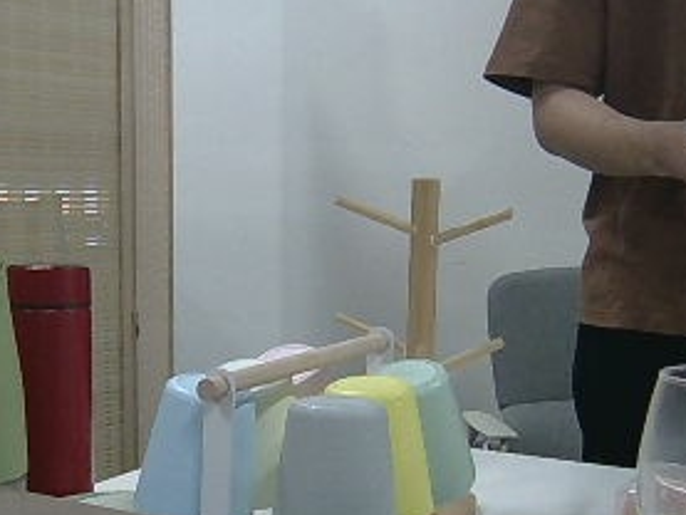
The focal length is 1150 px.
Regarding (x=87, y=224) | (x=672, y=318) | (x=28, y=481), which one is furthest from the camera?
(x=87, y=224)

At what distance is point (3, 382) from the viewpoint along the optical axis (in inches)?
29.50

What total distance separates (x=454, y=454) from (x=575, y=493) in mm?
358

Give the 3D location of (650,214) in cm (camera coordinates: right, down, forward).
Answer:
(35.8, -4.9, 140.4)

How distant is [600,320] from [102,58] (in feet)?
3.06

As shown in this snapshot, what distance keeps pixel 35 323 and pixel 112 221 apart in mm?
1147

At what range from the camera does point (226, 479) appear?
665 mm

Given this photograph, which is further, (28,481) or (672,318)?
(672,318)

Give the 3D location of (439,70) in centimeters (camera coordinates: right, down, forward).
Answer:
(20.8, -40.8, 261.0)

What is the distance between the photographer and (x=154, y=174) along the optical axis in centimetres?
208.3

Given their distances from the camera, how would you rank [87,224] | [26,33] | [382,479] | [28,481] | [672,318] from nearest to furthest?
[382,479]
[28,481]
[672,318]
[26,33]
[87,224]

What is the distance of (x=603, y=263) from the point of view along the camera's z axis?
1.46m

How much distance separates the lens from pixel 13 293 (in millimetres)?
809

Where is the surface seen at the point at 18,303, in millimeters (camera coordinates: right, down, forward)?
(-232, 32, 809)

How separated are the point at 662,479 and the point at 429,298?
0.49 m

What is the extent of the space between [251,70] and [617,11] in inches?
57.60

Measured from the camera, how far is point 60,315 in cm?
81.1

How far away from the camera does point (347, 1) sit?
8.785ft

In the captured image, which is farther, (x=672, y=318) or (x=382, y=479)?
(x=672, y=318)

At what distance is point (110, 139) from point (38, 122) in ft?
0.57

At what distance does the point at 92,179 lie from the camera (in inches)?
74.38

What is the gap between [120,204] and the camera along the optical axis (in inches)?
76.88

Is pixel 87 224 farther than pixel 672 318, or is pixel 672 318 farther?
pixel 87 224
